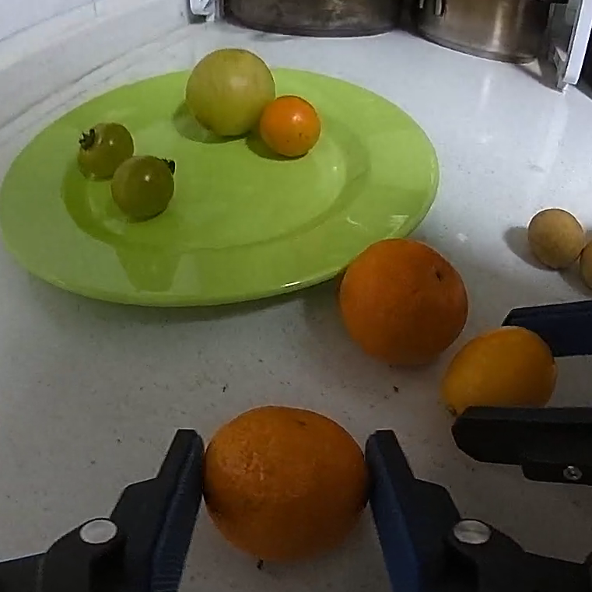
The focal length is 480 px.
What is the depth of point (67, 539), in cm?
7.1
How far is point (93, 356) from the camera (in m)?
0.162
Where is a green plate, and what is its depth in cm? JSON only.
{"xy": [368, 197], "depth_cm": 20.4}
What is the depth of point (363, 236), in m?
0.179
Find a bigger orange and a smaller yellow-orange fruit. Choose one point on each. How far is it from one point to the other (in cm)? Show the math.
Bigger orange: at (403, 299), depth ≈ 13.6 cm
Smaller yellow-orange fruit: at (500, 369), depth ≈ 12.6 cm
Gap across the image ≈ 3.3 cm
Depth gap = 13.6 - 12.6 = 1.0 cm
Distance = √(gap across the image² + depth gap²) = √(3.3² + 1.0²) = 3.4 cm
